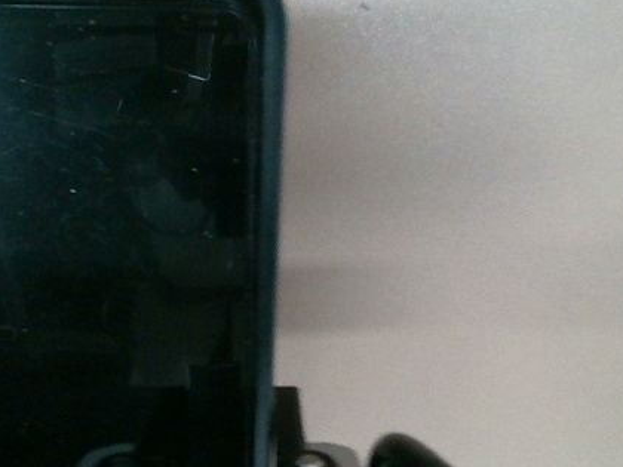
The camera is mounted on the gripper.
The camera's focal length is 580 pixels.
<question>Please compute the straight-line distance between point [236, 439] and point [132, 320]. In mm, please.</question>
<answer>I'd say 58 millimetres.</answer>
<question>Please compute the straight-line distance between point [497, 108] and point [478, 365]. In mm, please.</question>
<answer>I'd say 113 millimetres.</answer>
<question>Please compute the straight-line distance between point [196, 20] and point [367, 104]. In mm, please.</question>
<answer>I'd say 73 millimetres.</answer>
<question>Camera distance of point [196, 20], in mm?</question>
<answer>Roughly 175 millimetres.</answer>
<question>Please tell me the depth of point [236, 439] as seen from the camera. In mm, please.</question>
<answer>I'd estimate 202 millimetres.</answer>
